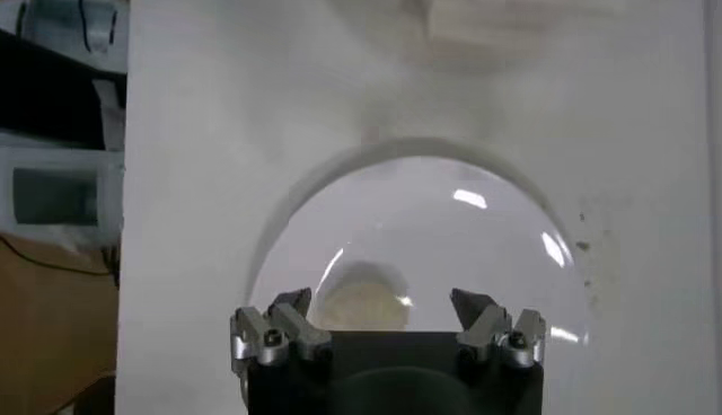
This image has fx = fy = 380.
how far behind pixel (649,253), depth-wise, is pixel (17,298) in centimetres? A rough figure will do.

71cm.

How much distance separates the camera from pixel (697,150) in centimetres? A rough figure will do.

40cm.

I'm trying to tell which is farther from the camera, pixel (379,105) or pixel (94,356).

Pixel (94,356).

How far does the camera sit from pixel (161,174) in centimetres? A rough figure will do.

34cm.

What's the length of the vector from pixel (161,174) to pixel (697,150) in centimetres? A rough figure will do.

54cm.

